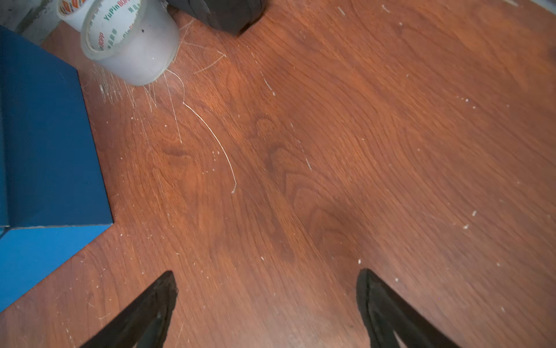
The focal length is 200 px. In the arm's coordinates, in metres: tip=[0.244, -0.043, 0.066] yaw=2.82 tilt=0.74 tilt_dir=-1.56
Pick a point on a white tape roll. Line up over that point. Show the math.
White tape roll: pixel (130, 33)
Spot straight below the gripper: (292, 260)
Offset right in the image ≈ -0.151 m
Offset up in the image ≈ 0.193 m
Image right, in the arm's axes = (cos(yaw), sin(yaw)) = (cos(2.82), sin(2.82)) = (-0.949, 0.316)
Image up, in the arm's axes = (-sin(yaw), cos(yaw)) = (-0.316, -0.949)
Move = offset right × image right + offset up × image up = -0.151 × (-0.949, 0.316) + 0.193 × (-0.316, -0.949) = (0.082, -0.231) m
Target = tip + move = (0.244, -0.043) + (0.082, -0.231) = (0.326, -0.274) m
Distance to move = √(0.082² + (-0.231)²) = 0.245 m
Lined up already (within 0.02 m)? 0.245 ≥ 0.02, so no
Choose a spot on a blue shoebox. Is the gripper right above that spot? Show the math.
Blue shoebox: pixel (55, 209)
Spot straight below the gripper: (292, 260)
Offset right in the image ≈ -0.202 m
Offset up in the image ≈ 0.034 m
Image right, in the arm's axes = (cos(yaw), sin(yaw)) = (cos(2.82), sin(2.82)) = (-0.949, 0.316)
Image up, in the arm's axes = (-sin(yaw), cos(yaw)) = (-0.316, -0.949)
Move = offset right × image right + offset up × image up = -0.202 × (-0.949, 0.316) + 0.034 × (-0.316, -0.949) = (0.181, -0.096) m
Target = tip + move = (0.244, -0.043) + (0.181, -0.096) = (0.425, -0.139) m
Distance to move = √(0.181² + (-0.096)²) = 0.205 m
Lined up (within 0.02 m)? 0.205 ≥ 0.02, so no
